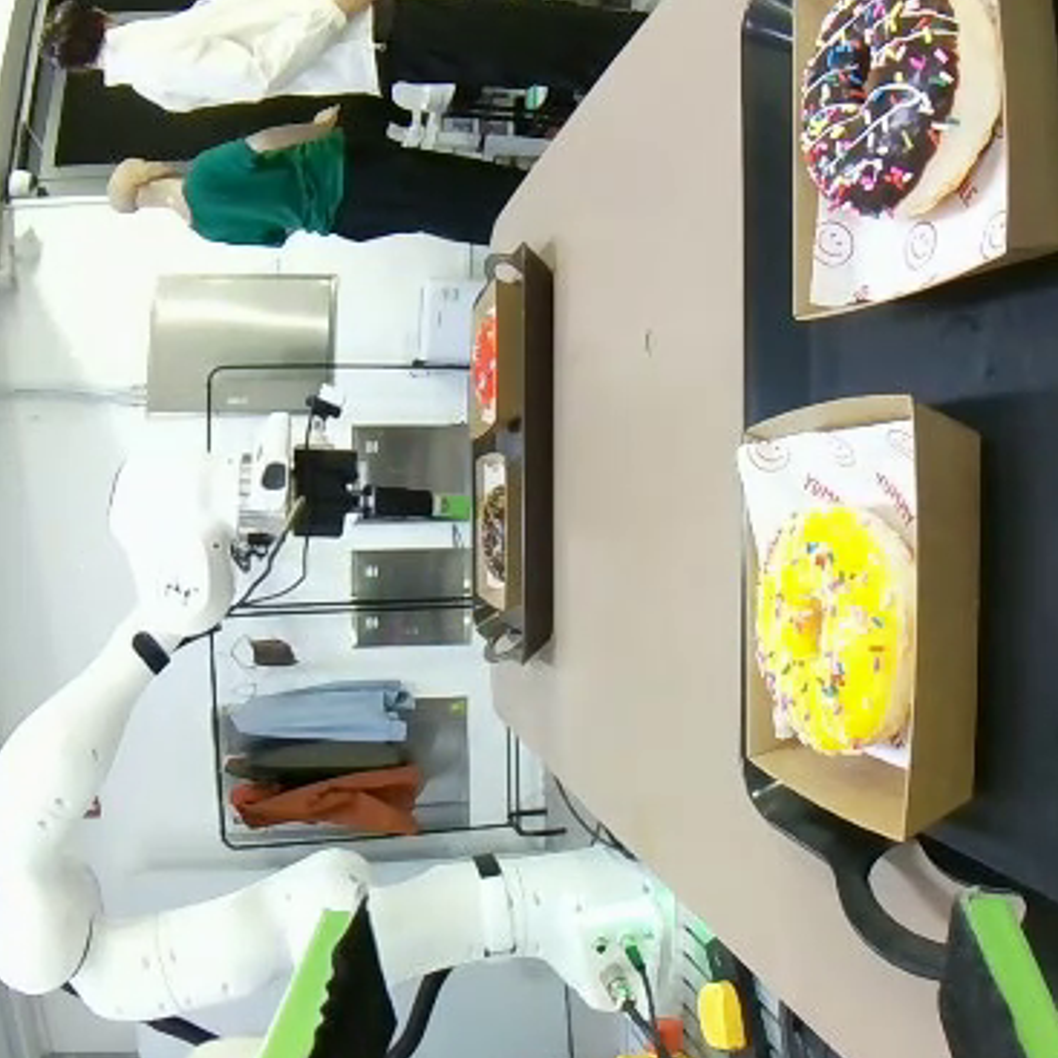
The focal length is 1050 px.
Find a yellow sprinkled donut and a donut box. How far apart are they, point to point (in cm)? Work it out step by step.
Yellow sprinkled donut: pixel (831, 627), depth ≈ 35.8 cm
Donut box: pixel (863, 252), depth ≈ 34.5 cm
Offset in the image plane ≈ 13.2 cm
Depth offset = 35.8 − 34.5 = 1.3 cm
Distance = √(offset in the image plane² + depth offset²) = √(13.2² + 1.3²) = 13.3 cm
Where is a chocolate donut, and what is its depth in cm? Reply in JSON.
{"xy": [883, 64], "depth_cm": 29.3}
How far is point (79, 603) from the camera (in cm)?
380.2
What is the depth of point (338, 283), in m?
4.069
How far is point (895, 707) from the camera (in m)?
0.335
